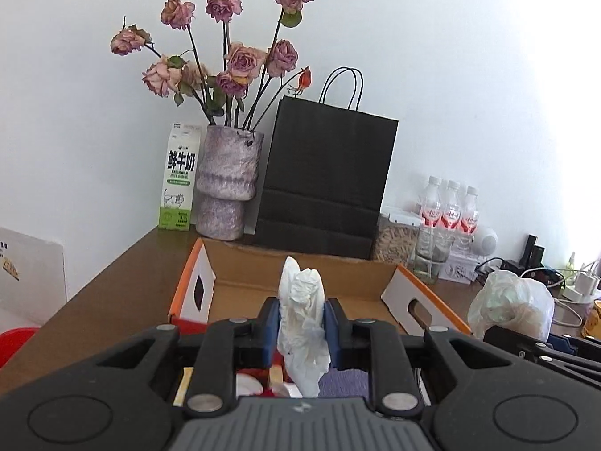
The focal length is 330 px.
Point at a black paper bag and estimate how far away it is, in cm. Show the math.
Position in the image: (329, 155)
Opposite edges: (266, 169), (383, 192)
Apparent size = sqrt((383 - 266)^2 + (192 - 169)^2) = 119 px
Physical size: about 25.0 cm
Depth = focal length * physical size / apparent size = 330 * 25.0 / 119 = 69.3 cm
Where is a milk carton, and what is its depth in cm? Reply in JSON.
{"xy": [183, 143], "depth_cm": 67.1}
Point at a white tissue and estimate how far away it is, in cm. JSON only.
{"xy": [302, 346], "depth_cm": 12.8}
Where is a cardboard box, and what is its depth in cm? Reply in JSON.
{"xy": [228, 280], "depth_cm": 50.5}
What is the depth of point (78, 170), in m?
0.753
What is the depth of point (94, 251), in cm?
81.0
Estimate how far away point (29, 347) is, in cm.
24.5
